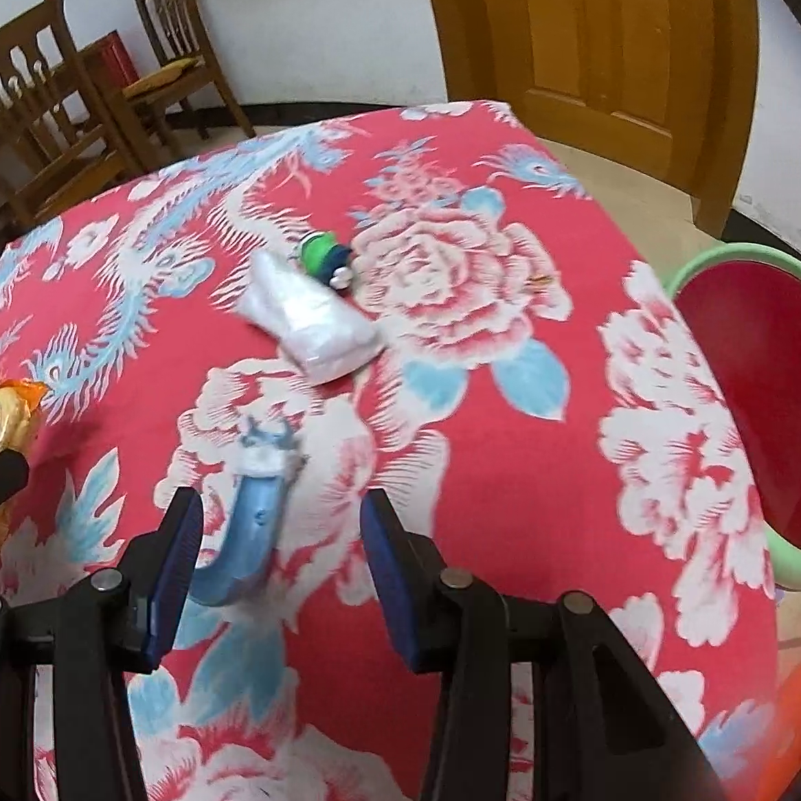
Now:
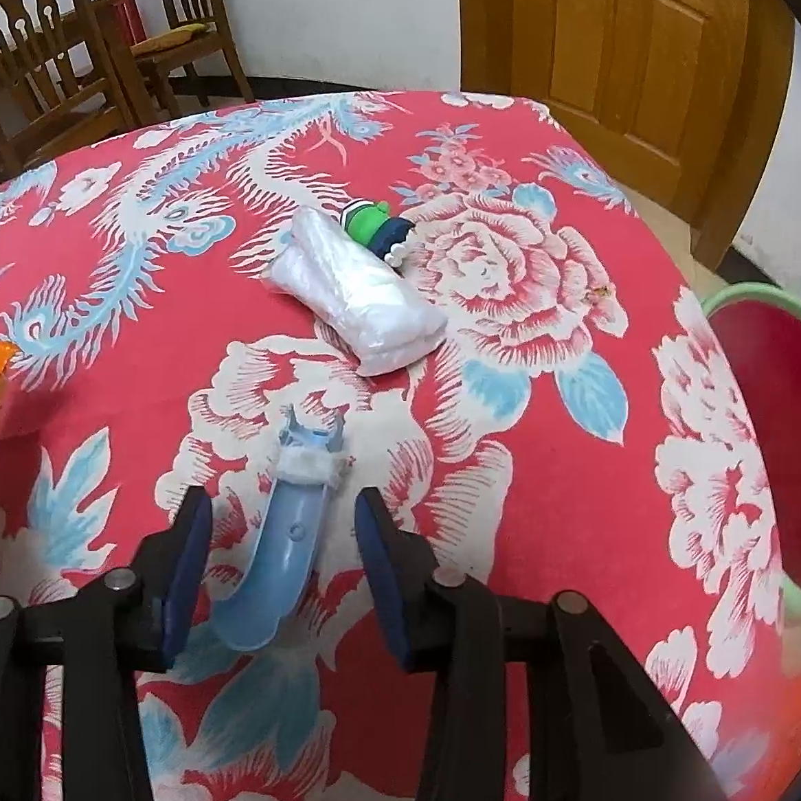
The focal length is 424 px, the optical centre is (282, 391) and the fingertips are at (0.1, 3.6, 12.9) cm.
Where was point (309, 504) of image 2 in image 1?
[269, 494]
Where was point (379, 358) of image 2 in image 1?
[317, 369]
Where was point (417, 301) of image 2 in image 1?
[351, 317]
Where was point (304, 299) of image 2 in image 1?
[263, 326]
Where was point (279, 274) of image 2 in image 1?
[244, 307]
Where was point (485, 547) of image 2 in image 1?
[423, 524]
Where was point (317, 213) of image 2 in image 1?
[266, 252]
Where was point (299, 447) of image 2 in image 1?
[256, 447]
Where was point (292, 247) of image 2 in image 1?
[252, 283]
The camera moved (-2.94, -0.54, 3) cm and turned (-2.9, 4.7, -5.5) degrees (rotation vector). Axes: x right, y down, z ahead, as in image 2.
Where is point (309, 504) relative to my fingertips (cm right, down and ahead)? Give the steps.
In image 1: (269, 494)
Lens distortion: small
With the camera's turn undone = (269, 494) rotated by (2.9, -4.7, 5.5) degrees = (226, 469)
Parallax in x = 226 - 309 = -83 px
Pixels from centre = 226 - 282 = -56 px
Depth = (focal length * move right - pixels from centre * move ahead) / parallax = (424 * (-2.94) - (-56) * 3) / (-83) = (-1246.56 - (-168)) / (-83) = -1078.56 / (-83) = 13.0 cm
Right of the camera: about 0.9 cm
Down from the camera: about 3.6 cm
From the fingertips = (right, down, depth) - fingertips = (0.9, 3.6, 13.0) - (0.1, 3.6, 12.9) = (0.8, 0.0, 0.1) cm
Is that point where the fingertips would close? yes
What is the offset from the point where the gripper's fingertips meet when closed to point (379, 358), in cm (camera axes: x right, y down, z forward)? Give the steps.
In image 1: (317, 369)
Lens distortion: small
With the camera's turn undone = (317, 369) rotated by (2.9, -4.7, 5.5) degrees = (285, 349)
Parallax in x = 285 - 379 = -94 px
Pixels from centre = 285 - 282 = 3 px
Depth = (focal length * move right - pixels from centre * move ahead) / parallax = (424 * (-2.94) - 3 * 3) / (-94) = (-1246.56 - 9) / (-94) = -1255.56 / (-94) = 13.4 cm
Right of the camera = (x - centre x) * depth / focal length = (379 - 282) * 13.4 / 424 = 3.1 cm
Down from the camera = (y - centre y) * depth / focal length = (358 - 391) * 13.4 / 424 = -1.0 cm
From the fingertips = (right, down, depth) - fingertips = (3.1, -1.0, 13.4) - (0.1, 3.6, 12.9) = (3.0, -4.6, 0.5) cm
Is that point where the fingertips would close? no
